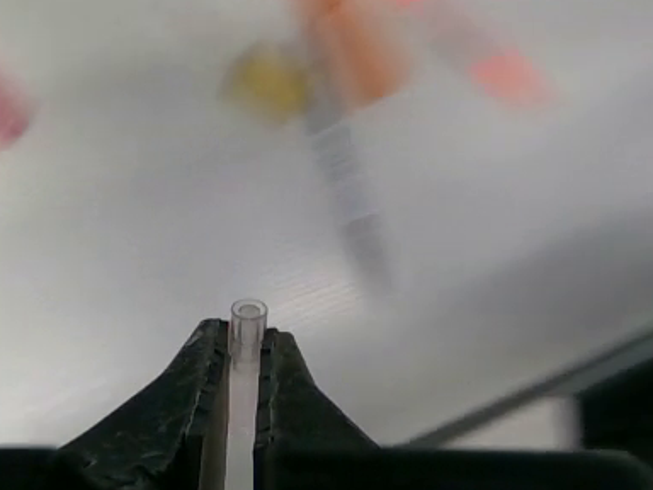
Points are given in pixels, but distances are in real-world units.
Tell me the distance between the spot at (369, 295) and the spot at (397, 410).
7.2 cm.

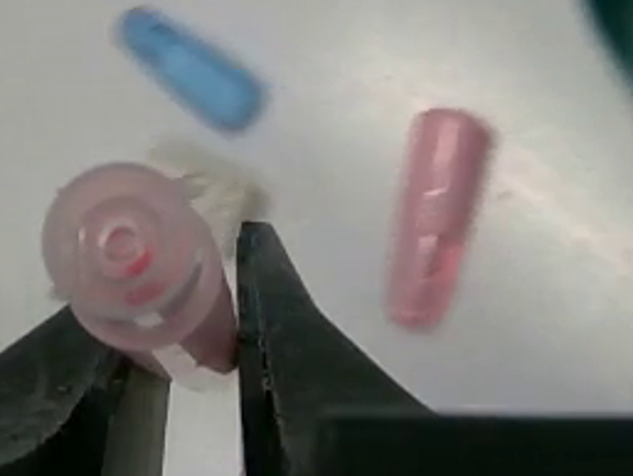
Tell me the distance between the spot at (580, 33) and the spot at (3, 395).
33.0 cm.

